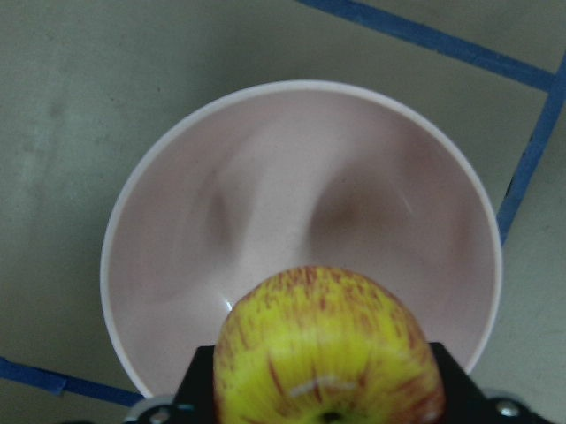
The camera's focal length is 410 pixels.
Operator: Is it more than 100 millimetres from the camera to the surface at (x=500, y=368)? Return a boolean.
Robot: true
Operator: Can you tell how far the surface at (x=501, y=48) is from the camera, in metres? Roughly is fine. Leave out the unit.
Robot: 0.21
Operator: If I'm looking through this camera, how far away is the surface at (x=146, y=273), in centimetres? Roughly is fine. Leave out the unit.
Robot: 18
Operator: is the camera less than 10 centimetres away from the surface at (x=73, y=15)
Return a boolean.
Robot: false
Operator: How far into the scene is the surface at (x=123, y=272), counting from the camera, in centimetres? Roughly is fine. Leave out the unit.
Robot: 16
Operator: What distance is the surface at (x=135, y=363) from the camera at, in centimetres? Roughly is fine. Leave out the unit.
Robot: 16
